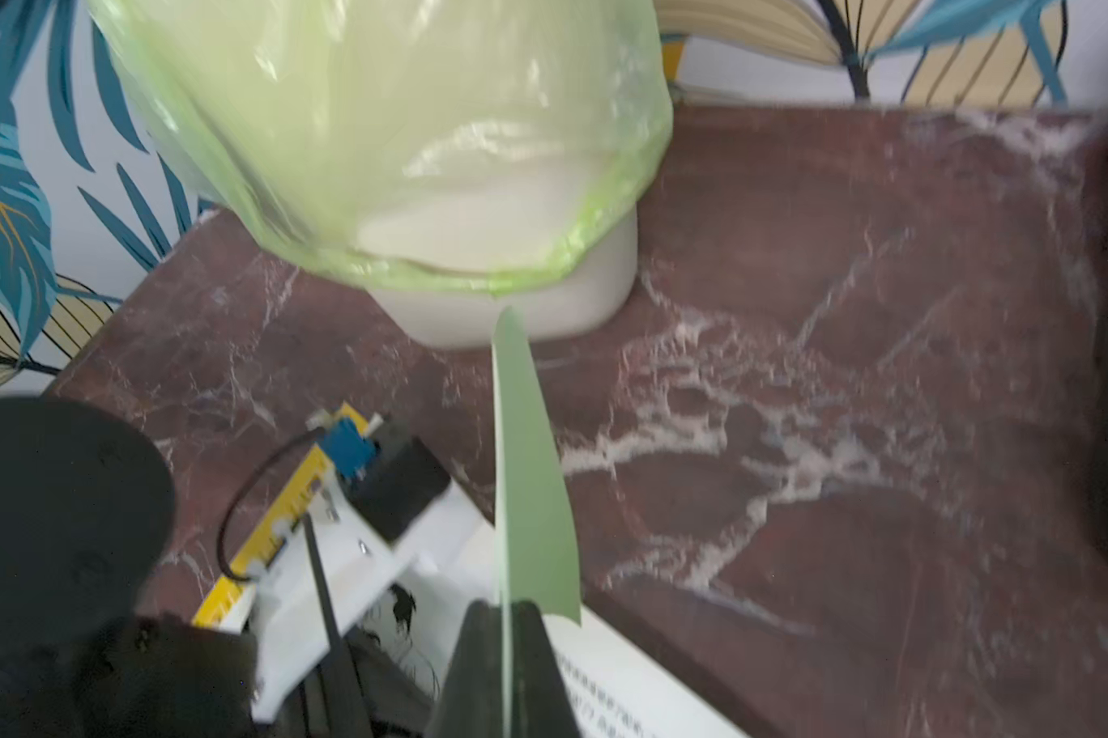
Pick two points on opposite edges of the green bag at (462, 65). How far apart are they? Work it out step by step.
Real span: about 21.5 cm
Endpoints: (120, 65), (661, 65)
Apparent span = 661 - 120 = 541 px
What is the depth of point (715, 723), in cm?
22.2
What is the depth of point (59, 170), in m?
0.578
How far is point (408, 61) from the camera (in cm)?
19.0
